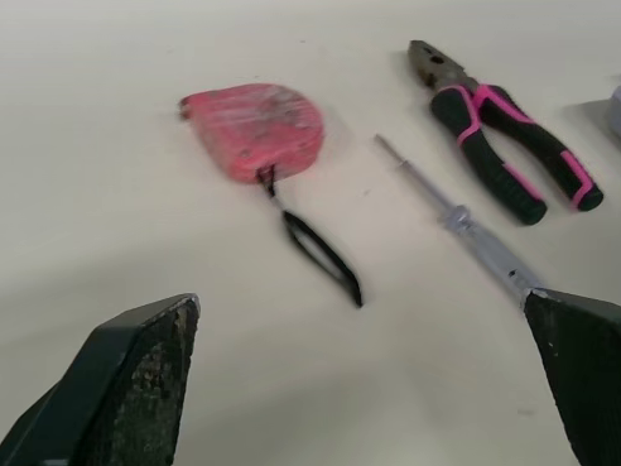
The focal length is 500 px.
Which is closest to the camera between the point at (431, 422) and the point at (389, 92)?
The point at (431, 422).
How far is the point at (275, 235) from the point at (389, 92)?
About 5.0 inches.
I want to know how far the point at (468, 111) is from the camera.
About 10.4 inches.
